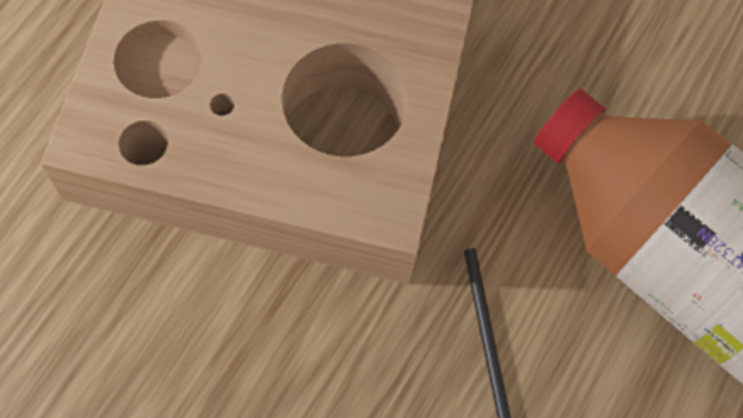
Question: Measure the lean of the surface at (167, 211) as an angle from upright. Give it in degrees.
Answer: 0

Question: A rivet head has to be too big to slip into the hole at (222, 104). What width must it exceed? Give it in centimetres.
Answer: 1.0

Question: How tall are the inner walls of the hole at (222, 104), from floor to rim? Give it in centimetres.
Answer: 1.7

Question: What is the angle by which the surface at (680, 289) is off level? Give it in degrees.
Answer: 64

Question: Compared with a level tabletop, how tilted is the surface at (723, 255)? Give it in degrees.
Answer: 29

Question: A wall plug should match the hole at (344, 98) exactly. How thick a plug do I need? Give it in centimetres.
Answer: 5.2

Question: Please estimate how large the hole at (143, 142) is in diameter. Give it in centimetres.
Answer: 2.0

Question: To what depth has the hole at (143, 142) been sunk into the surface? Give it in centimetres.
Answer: 3.7

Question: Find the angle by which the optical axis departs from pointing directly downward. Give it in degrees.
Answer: 20

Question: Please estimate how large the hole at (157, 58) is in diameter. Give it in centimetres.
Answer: 3.7

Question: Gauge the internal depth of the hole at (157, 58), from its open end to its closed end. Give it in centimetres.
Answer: 1.3

